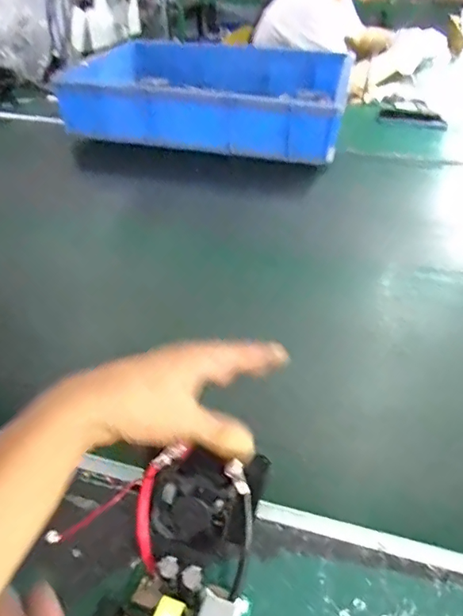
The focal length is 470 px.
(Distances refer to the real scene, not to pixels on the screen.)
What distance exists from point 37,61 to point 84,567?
1.309 meters

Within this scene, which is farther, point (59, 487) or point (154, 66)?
point (154, 66)

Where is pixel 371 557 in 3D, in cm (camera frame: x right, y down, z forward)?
(11.7, 20.9, 39.7)

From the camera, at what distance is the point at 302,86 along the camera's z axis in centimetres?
118.2

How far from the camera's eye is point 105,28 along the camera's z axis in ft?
4.800

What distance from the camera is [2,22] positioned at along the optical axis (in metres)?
1.266

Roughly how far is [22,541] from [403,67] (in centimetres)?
145.3

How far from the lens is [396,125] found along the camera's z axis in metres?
1.117

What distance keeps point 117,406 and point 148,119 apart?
30.96 inches

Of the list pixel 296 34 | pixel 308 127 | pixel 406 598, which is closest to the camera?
pixel 406 598

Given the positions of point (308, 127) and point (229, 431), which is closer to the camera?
point (229, 431)

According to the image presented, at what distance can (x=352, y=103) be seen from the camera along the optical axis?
1.200 m

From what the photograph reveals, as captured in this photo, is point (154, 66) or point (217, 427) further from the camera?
point (154, 66)

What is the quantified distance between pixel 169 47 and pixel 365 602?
115.7cm

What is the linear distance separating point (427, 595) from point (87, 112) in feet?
3.162

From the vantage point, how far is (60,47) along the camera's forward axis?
1.228 m

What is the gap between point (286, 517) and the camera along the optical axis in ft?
1.392

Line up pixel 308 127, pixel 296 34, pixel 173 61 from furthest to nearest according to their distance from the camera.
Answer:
pixel 296 34 → pixel 173 61 → pixel 308 127

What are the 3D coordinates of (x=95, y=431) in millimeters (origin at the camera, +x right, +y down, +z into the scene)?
(-83, 76, 291)

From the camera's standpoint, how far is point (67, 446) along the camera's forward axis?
0.281 meters

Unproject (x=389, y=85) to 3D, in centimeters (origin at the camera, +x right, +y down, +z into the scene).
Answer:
(42.4, -59.8, 127.1)

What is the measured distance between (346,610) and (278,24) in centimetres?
143.5

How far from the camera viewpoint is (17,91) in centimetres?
126.2
